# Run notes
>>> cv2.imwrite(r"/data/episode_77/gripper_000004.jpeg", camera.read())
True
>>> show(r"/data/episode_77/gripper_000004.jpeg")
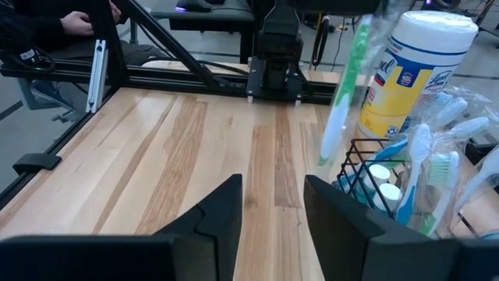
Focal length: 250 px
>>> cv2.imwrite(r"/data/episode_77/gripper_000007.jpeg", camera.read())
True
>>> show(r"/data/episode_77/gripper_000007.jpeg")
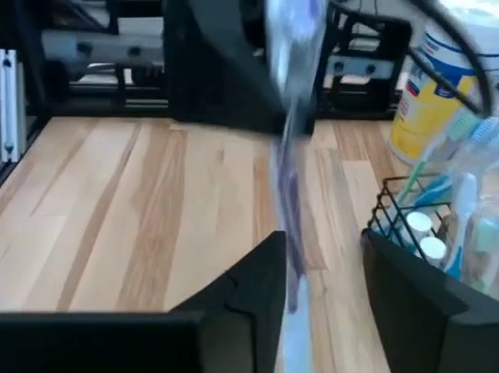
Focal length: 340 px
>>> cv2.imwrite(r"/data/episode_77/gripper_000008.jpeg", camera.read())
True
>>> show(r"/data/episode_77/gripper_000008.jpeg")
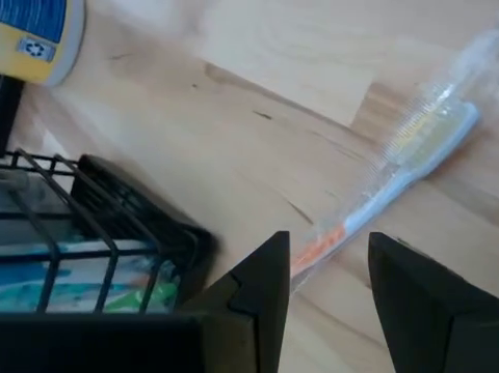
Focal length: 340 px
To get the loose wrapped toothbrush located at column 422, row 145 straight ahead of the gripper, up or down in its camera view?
up

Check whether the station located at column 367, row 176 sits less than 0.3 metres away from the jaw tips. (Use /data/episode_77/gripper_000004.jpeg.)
yes

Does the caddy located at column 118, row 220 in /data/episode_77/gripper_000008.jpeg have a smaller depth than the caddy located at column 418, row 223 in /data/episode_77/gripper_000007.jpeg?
yes

